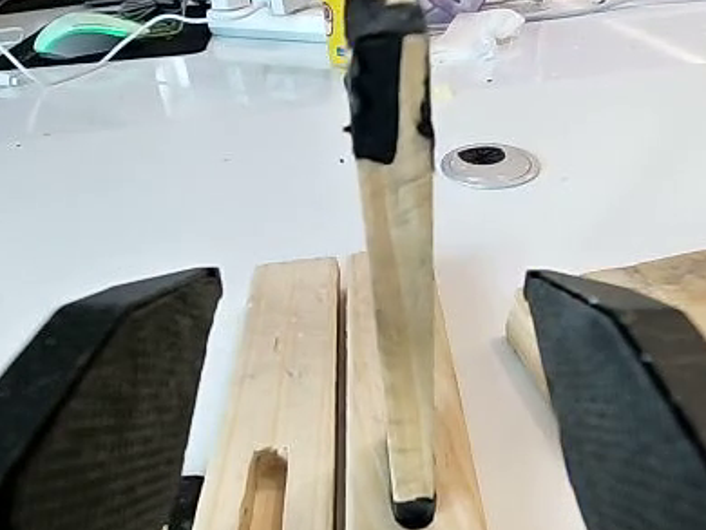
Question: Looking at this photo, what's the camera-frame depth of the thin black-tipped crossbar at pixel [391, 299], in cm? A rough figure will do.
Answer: Roughly 9 cm

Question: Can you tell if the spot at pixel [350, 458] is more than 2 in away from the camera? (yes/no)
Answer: Yes

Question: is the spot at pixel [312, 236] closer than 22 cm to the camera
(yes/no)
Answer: No

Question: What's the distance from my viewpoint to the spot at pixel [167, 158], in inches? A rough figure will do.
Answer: Roughly 15 in

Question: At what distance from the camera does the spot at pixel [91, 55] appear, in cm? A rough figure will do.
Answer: Roughly 62 cm

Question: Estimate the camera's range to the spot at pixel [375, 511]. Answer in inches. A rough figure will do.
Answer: Roughly 5 in

